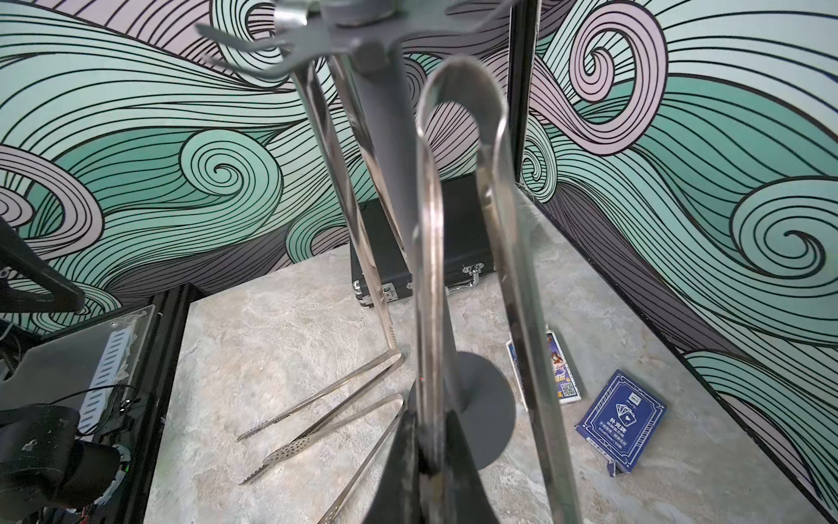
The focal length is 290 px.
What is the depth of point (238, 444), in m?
0.415
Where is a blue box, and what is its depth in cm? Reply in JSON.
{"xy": [618, 424], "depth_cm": 35.3}
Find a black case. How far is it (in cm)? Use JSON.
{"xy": [469, 263], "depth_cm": 49.3}
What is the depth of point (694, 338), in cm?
39.0
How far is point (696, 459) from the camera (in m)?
0.336
